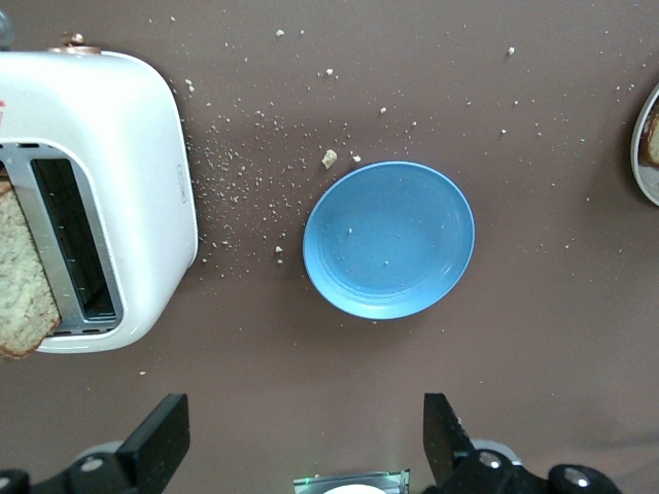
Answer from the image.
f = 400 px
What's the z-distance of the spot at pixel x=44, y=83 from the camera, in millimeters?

237 millimeters, roughly.

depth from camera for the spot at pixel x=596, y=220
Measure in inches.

Around 19.3 inches.

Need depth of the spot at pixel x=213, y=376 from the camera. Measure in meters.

I'd say 0.547 meters.

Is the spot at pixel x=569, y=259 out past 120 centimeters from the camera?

no

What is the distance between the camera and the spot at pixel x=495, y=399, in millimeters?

Depth: 612 millimeters.

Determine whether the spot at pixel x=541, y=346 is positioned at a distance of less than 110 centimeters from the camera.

yes

